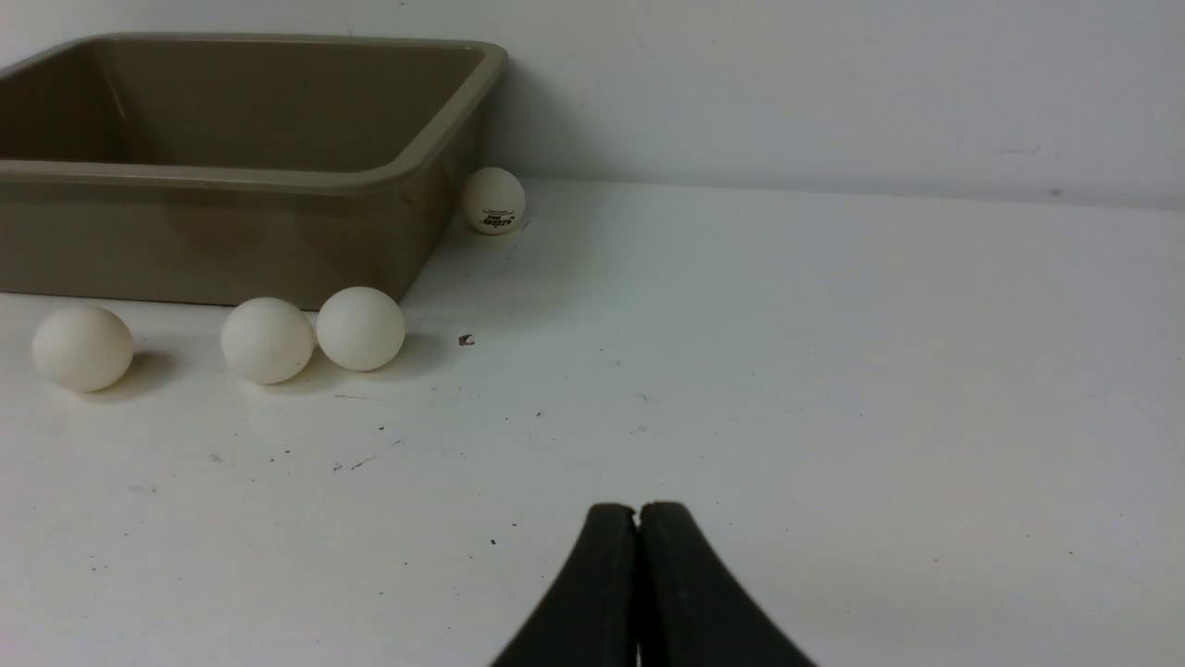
> Could you tell me the width of the printed ball seen at <494, 201>?
0.040m
> Give me the direct distance from the lone ball seen at <82, 347> to the printed ball seen at <494, 201>.
0.229m
> Can you estimate how far the bin seen at <232, 242> is from the worktop seen at <833, 390>?
0.302m
> Find which of the bin seen at <232, 242> and the printed ball seen at <494, 201> lies farther from the camera.
the printed ball
